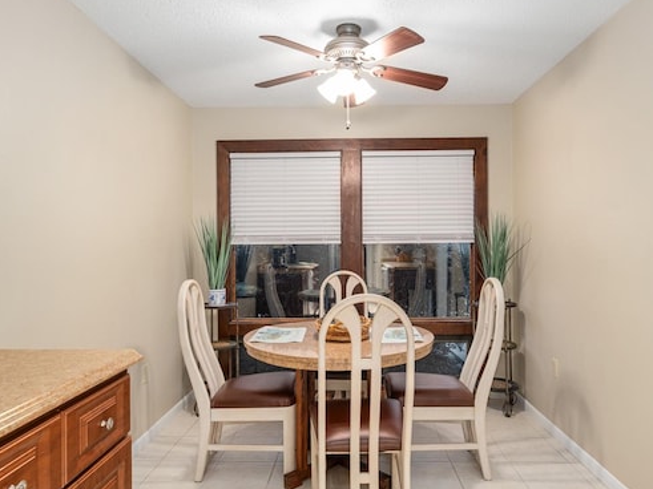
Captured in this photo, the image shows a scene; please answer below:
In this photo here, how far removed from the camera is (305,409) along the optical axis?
273 centimetres

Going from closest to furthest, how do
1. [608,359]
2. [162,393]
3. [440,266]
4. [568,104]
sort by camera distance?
1. [608,359]
2. [568,104]
3. [162,393]
4. [440,266]

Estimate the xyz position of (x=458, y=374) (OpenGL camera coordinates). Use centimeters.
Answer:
(115, -113, -422)

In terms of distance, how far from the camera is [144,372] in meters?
3.32

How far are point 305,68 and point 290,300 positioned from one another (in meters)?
2.03

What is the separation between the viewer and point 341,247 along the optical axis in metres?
4.28

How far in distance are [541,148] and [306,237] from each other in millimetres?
2039

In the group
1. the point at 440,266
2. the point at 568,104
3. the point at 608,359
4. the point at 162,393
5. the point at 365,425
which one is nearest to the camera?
the point at 365,425

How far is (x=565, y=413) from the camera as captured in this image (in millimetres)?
3105

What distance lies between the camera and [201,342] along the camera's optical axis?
2.81 m

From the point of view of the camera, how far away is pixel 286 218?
4.33m

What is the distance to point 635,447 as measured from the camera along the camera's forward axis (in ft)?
7.61

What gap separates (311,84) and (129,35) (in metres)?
1.32

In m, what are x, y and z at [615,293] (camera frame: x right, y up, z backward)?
(1.52, -0.26, -2.49)

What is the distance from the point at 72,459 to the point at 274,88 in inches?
120

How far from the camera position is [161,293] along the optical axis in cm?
360

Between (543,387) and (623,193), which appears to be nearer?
(623,193)

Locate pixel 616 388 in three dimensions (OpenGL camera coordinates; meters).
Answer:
(1.52, -0.76, -2.48)

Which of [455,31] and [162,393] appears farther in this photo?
[162,393]

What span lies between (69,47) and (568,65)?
113 inches

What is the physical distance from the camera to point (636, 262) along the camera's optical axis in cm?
230

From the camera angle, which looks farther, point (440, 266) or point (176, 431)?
point (440, 266)

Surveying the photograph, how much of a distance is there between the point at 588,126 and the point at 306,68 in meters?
1.82
